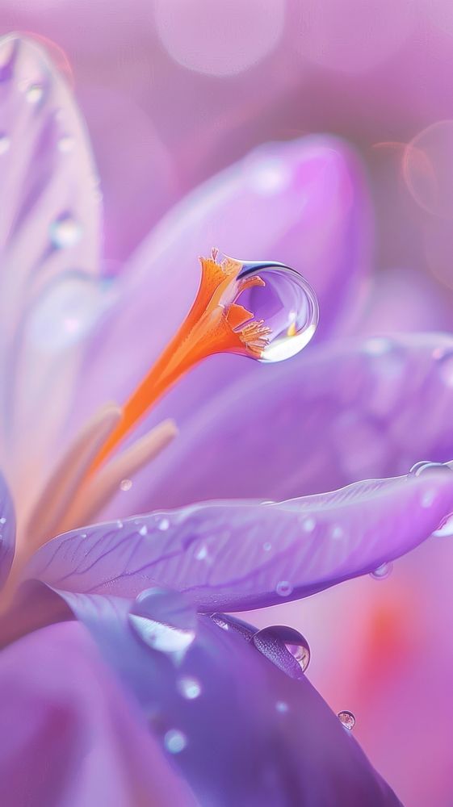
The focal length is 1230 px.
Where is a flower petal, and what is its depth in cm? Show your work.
Location: (241, 224)
Opposite edges: (74, 408), (355, 159)
Apparent size = sqrt((355 - 74)^2 + (408 - 159)^2) = 375 px
Real size: about 1.9 cm
Depth = focal length * real size / apparent size = 1230 * 1.9 / 375 = 6.2 cm
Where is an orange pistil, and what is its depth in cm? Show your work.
Location: (198, 340)
Opposite edges: (91, 469), (253, 275)
Apparent size = sqrt((253 - 91)^2 + (469 - 275)^2) = 253 px
Real size: about 1.2 cm
Depth = focal length * real size / apparent size = 1230 * 1.2 / 253 = 5.8 cm
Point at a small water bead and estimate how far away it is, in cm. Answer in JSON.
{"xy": [281, 307], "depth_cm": 5.7}
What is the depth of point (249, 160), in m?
0.06
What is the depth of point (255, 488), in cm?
5.9
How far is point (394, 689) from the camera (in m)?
0.06
